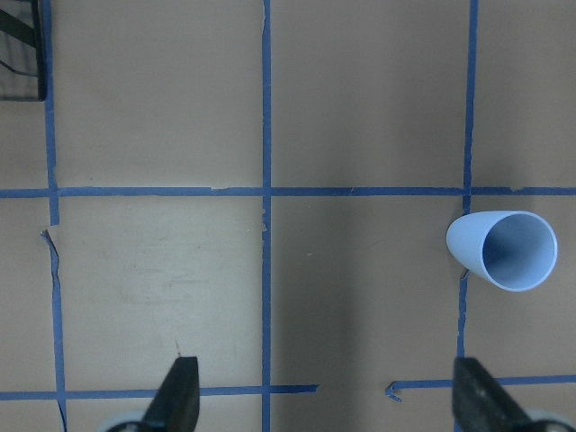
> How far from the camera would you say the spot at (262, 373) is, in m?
0.501 metres from the camera.
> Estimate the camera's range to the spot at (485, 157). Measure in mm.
About 500 millimetres.
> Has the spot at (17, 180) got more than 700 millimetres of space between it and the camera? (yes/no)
No
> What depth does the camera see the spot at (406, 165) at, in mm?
Maybe 494 millimetres.
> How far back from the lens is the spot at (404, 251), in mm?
Somewhere near 502 millimetres.
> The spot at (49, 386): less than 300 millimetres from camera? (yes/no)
No
